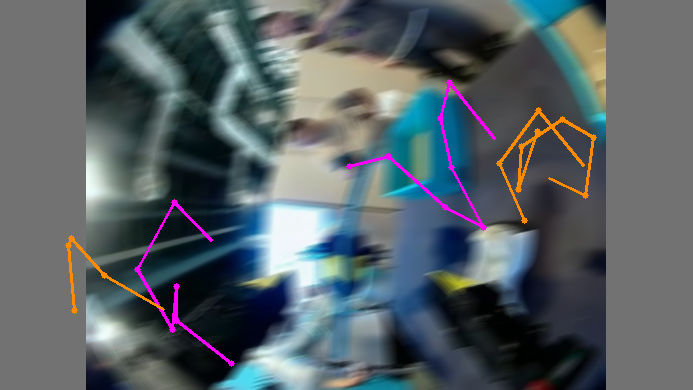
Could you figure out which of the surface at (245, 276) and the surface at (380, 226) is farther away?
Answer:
It's the surface at (245, 276).
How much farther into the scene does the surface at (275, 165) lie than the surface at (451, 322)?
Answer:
7.0 feet farther.
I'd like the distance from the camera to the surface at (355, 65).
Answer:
It's roughly 7.2 feet from the lens.
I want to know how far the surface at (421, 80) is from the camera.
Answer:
Estimated at 7.6 feet.
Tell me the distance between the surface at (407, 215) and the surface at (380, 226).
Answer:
approx 4.1 feet
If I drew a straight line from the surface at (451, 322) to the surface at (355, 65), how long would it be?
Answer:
About 9.2 feet, straight-line.
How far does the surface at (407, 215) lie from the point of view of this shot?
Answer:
About 2.9 feet from the camera.
